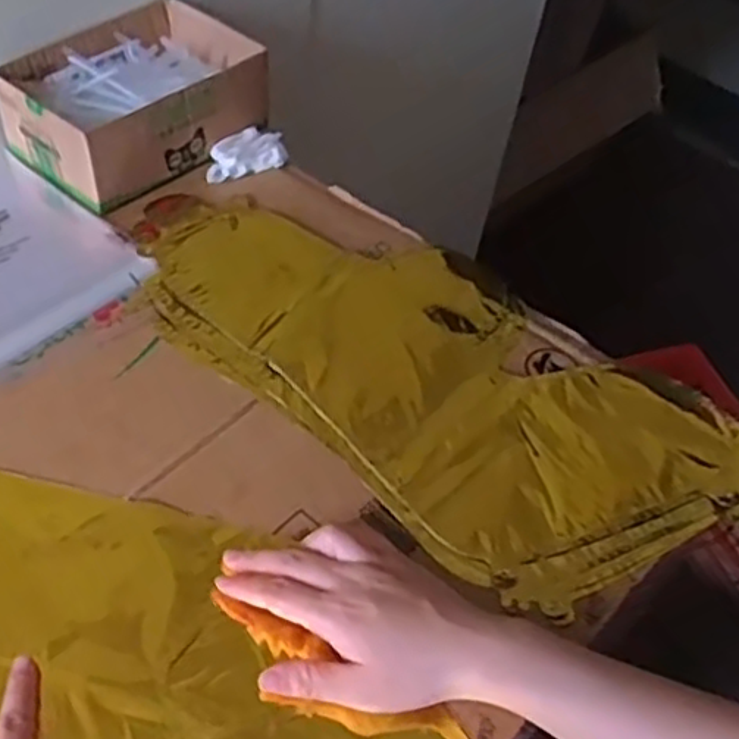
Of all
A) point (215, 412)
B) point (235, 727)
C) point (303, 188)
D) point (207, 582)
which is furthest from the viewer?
point (303, 188)

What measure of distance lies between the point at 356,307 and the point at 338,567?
0.213m

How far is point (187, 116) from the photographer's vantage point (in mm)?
695

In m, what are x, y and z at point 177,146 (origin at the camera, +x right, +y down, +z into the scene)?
(-0.153, -0.175, 0.702)

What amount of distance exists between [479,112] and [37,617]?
4.213 feet

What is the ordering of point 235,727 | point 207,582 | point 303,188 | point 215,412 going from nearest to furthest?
point 235,727 < point 207,582 < point 215,412 < point 303,188

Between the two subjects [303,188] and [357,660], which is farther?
[303,188]

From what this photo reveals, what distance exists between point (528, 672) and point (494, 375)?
0.233 meters

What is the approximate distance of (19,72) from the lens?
693mm

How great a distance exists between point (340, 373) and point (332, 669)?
207 mm

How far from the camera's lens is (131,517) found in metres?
0.506

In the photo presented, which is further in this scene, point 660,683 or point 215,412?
point 215,412

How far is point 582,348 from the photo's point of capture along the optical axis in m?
0.647

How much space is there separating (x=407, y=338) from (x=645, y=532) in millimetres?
193

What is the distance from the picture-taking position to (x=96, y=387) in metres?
0.563

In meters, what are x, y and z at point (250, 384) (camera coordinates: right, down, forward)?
(-0.079, 0.010, 0.581)

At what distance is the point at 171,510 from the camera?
512 mm

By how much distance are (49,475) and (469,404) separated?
0.271m

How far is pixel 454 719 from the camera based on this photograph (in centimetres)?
45.8

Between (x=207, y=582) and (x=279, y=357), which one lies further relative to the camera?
(x=279, y=357)

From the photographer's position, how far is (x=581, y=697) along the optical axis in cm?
42.7

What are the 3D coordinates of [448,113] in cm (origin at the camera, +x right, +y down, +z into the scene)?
(13.1, -43.5, 158.9)

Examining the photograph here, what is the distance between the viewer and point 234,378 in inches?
22.94
